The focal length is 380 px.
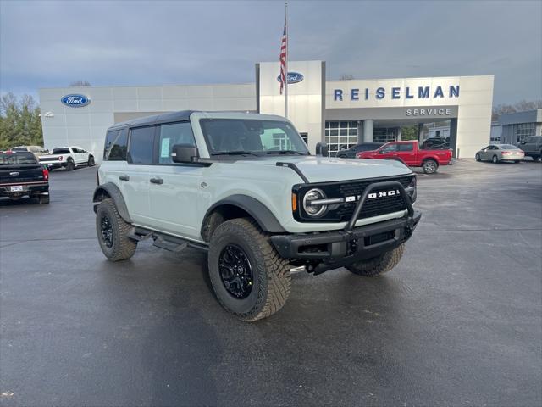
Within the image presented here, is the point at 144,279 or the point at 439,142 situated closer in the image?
the point at 144,279

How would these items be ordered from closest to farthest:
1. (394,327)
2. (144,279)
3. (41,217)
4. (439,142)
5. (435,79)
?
(394,327) < (144,279) < (41,217) < (435,79) < (439,142)

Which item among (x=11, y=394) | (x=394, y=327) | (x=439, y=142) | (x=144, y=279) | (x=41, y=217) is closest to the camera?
(x=11, y=394)

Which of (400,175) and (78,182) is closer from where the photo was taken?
(400,175)

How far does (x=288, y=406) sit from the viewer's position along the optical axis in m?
2.56

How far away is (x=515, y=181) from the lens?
16906mm

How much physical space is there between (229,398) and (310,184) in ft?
5.73

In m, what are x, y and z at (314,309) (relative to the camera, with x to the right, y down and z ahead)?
(0.47, 1.13, 4.12)

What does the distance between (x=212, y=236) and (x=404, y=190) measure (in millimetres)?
2040

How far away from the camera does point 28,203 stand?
13.5 m

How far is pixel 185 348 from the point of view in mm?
3334

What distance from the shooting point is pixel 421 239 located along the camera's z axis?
7.13m

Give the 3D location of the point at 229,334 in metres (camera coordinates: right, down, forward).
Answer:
(-0.38, 1.22, 3.58)

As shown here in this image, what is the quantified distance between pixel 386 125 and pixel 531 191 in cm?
3058

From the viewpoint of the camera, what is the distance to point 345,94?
116ft

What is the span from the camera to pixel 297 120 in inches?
1268

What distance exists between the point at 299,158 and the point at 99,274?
3.29 meters

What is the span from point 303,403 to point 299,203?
4.93 ft

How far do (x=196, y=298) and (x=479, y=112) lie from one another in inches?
1482

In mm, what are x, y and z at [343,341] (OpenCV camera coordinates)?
(648, 1231, 3430)

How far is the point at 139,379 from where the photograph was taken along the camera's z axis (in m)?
2.89

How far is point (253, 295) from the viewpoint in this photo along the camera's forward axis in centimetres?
368

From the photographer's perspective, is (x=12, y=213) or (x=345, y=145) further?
(x=345, y=145)
